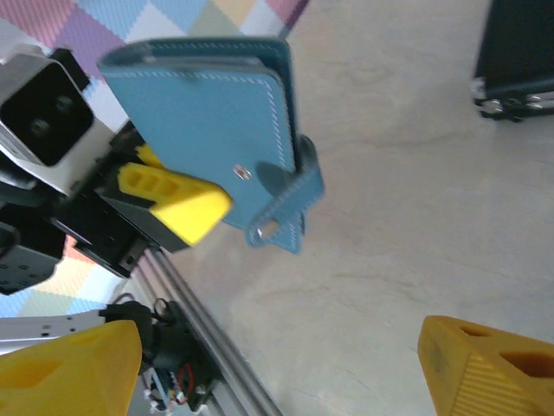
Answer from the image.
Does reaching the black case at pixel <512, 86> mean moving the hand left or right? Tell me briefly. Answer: The black case at pixel <512, 86>? right.
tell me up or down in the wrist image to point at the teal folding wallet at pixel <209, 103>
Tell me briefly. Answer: Up, toward the teal folding wallet at pixel <209, 103>.
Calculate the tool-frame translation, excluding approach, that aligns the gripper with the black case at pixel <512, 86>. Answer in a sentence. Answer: Move the gripper 22.3 cm to the right and 3.6 cm up.
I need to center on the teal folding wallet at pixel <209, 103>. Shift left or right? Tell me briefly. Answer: left
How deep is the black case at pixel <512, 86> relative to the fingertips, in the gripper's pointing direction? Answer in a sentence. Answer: It's 26.9 cm.
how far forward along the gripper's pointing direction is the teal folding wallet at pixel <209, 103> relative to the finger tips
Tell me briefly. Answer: 6.0 cm or so.
